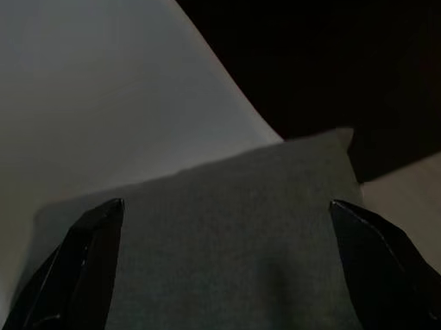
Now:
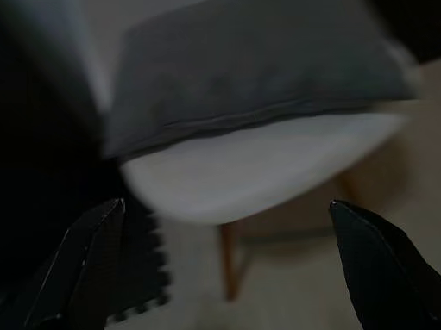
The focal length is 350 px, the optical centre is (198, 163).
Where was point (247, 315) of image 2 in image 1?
out of view
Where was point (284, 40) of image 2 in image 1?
[233, 309]
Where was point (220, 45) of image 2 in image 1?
[137, 302]
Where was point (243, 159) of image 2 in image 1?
out of view
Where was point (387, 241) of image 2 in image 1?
on the gripper
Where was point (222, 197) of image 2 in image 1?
out of view
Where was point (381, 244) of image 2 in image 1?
on the gripper
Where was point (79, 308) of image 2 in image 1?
on the gripper
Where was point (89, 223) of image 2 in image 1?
on the gripper
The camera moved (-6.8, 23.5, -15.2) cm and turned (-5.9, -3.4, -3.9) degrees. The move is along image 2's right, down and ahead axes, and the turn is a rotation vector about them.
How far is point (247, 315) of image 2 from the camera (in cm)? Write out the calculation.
Same point in image 1: out of view, so can't triangulate
Estimated depth ≈ 76.2 cm
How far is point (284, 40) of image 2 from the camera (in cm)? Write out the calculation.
Same point in image 1: (233, 309)
Lens distortion: small
Corrected for the turn = (233, 309) rotated by (5.9, 3.4, 3.9) degrees = (244, 272)
Disparity in y = 272 - 40 = 232 px
Pixels from centre = 272 - 163 = 109 px
Depth = (focal length · move down - pixels from centre · move ahead) / disparity = (350 · 23.5 - 109 · (-15.2)) / 232 = (8225 - (-1656.8)) / 232 = 9881.8 / 232 = 42.6 cm
